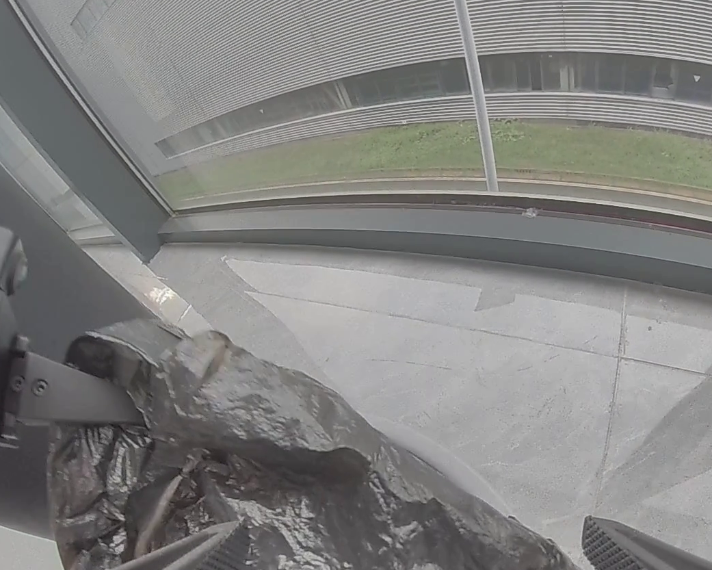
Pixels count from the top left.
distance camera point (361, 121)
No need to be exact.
about 54 centimetres

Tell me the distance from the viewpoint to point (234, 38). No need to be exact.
about 52 centimetres

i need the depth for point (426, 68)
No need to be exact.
about 43 centimetres

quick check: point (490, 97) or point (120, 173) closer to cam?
point (490, 97)

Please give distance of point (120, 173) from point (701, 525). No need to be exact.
about 130 centimetres

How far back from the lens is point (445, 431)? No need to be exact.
about 36 centimetres

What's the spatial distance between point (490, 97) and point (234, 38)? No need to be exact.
about 41 centimetres

